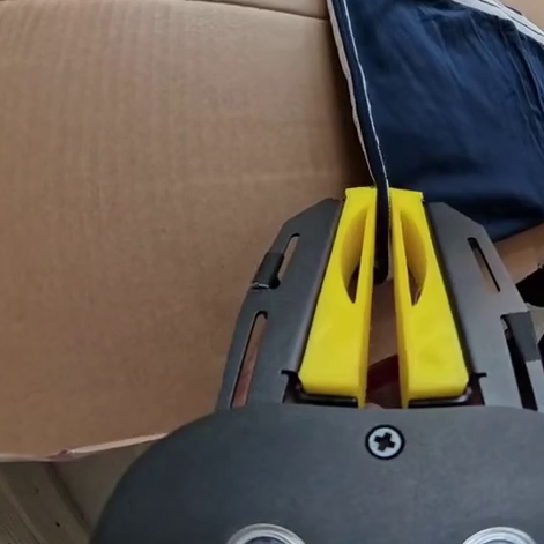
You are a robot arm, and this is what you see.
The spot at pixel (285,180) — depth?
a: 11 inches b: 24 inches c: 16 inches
a
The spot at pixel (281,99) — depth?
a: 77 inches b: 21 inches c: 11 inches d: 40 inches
c
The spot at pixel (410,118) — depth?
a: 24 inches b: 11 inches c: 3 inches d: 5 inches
b
